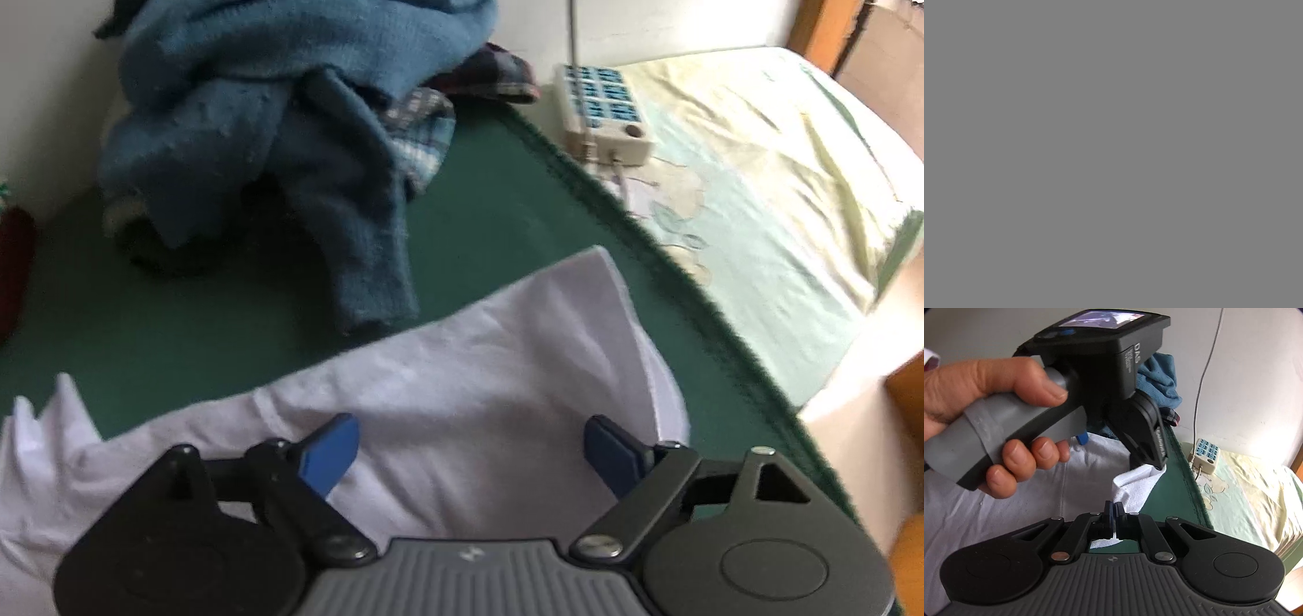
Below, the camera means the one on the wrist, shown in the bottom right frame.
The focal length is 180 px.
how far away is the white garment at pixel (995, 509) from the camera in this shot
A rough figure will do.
About 16 cm.
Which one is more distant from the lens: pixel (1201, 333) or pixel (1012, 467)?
My answer is pixel (1201, 333).
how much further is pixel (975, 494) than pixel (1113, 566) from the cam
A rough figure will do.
Approximately 12 cm.
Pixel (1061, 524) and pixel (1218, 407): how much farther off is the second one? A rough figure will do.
Depth difference is 46 cm.
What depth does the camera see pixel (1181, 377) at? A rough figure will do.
Roughly 50 cm from the viewpoint.
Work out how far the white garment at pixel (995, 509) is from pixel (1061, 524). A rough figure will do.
roughly 14 cm
